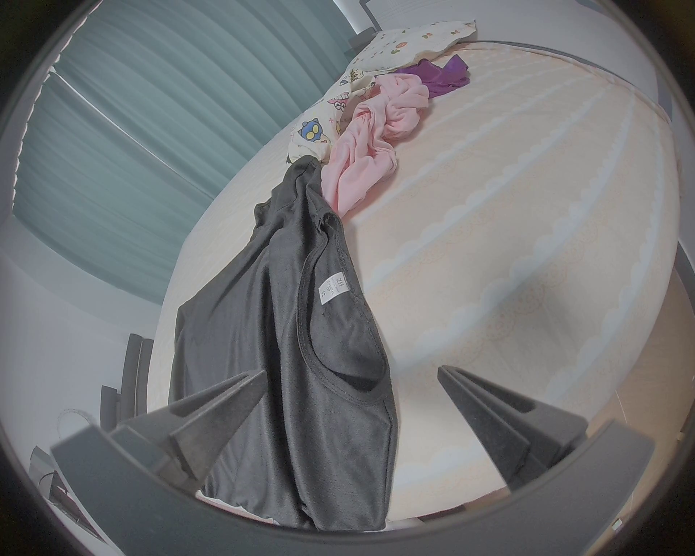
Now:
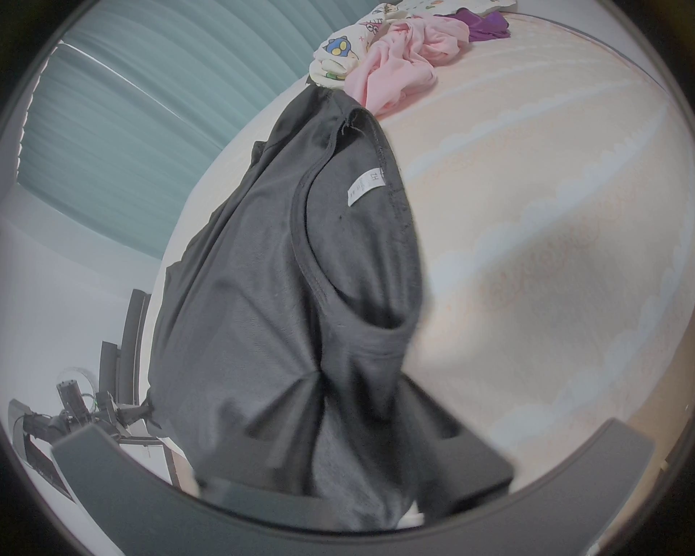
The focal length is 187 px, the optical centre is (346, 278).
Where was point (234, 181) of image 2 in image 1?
[232, 250]
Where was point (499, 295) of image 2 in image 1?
[425, 380]
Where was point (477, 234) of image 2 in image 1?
[413, 338]
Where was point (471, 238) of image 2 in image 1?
[409, 341]
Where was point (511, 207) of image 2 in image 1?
[439, 315]
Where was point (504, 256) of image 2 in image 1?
[429, 353]
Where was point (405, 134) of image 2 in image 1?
[369, 237]
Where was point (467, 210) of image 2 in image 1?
[408, 318]
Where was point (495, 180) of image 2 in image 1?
[431, 290]
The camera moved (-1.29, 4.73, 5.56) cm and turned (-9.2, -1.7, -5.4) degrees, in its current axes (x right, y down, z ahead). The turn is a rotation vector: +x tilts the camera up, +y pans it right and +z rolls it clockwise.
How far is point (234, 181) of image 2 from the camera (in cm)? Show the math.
In image 1: (232, 250)
Lens distortion: too large to triangulate
Estimated depth ≈ 32.1 cm
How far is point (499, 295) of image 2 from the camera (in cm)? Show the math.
In image 1: (425, 380)
Lens distortion: too large to triangulate
Estimated depth ≈ 6.4 cm
